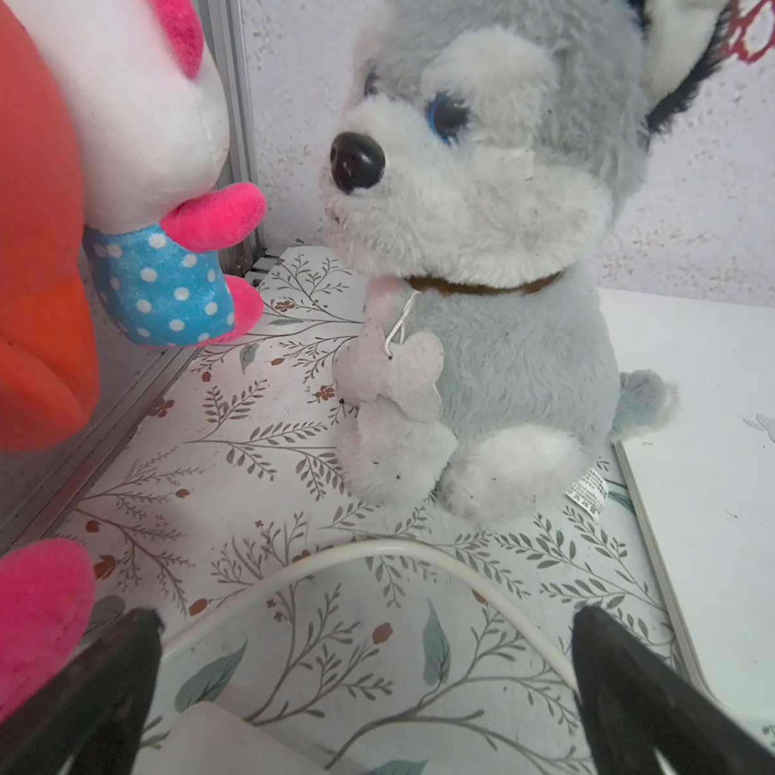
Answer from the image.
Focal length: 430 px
Prompt: to get to the grey husky plush at 491,268, which way does the gripper go and how far on each axis
No need to be exact.
Response: right by 2 inches, up by 2 inches, forward by 4 inches

